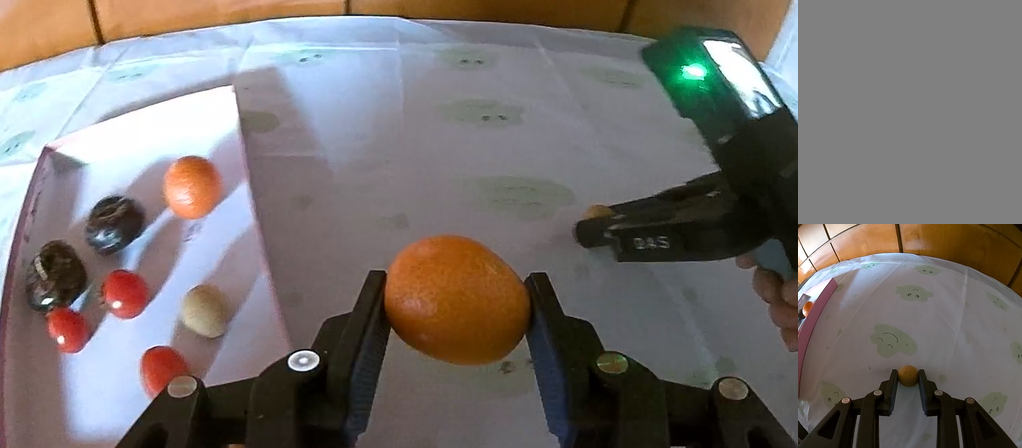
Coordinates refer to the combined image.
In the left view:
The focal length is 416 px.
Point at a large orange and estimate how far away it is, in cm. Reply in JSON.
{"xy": [457, 298], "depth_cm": 9.4}
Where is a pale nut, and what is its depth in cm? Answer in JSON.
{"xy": [204, 311], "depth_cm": 16.5}
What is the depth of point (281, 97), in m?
0.329
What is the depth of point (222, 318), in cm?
17.1
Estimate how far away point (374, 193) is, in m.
0.270
